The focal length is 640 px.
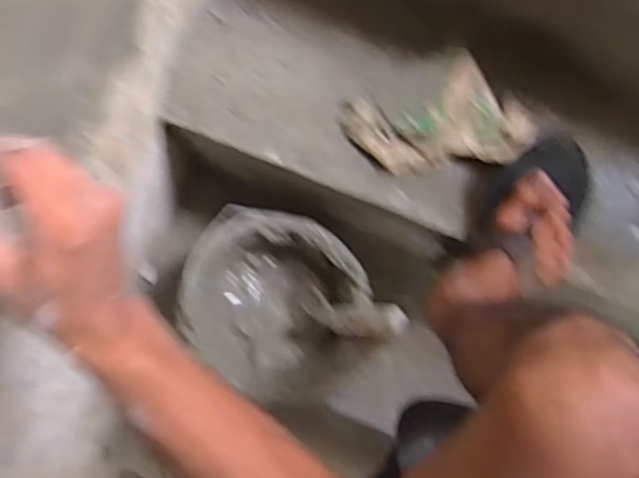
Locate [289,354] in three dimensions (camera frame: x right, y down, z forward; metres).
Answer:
(-0.047, 0.177, 0.975)

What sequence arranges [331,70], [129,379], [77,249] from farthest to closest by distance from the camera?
[331,70] > [129,379] > [77,249]

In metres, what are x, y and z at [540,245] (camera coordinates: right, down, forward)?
(0.262, 0.007, 0.754)

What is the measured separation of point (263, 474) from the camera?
1.389 ft

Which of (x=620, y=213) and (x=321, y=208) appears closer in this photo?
(x=620, y=213)

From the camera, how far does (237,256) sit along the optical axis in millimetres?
983

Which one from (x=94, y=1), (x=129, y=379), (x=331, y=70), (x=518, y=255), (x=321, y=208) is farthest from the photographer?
(x=321, y=208)

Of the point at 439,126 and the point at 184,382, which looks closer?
the point at 184,382

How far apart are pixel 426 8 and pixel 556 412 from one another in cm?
58.0

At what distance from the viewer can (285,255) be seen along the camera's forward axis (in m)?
0.972

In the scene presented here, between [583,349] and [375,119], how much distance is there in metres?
0.486

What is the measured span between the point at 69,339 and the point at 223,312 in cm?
59.1

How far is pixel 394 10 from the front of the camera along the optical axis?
81.8 cm

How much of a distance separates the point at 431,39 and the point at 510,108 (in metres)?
0.137

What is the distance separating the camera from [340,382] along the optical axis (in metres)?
0.945

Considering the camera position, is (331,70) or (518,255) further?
(331,70)

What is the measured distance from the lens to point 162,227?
3.361 feet

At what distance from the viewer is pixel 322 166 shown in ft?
2.701

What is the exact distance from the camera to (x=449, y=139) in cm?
78.8

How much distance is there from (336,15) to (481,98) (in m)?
0.231

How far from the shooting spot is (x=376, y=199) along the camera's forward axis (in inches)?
32.20

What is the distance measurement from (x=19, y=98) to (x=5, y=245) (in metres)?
0.220

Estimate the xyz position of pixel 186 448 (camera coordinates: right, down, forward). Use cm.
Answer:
(-8.5, 13.5, 40.8)
